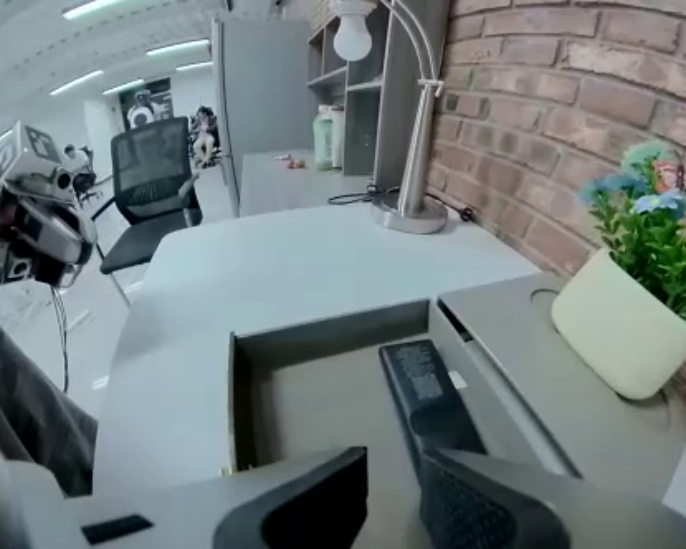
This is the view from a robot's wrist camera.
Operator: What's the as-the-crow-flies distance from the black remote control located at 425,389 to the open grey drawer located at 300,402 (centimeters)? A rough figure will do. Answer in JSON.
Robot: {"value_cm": 10}
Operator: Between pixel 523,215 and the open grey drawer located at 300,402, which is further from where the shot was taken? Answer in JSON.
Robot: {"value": "pixel 523,215"}
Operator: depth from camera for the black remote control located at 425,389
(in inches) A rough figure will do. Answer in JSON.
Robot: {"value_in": 6}
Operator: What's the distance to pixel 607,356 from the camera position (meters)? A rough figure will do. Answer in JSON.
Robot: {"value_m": 0.12}
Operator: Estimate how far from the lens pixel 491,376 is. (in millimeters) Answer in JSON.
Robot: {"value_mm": 150}
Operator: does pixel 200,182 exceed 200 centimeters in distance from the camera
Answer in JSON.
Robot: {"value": true}
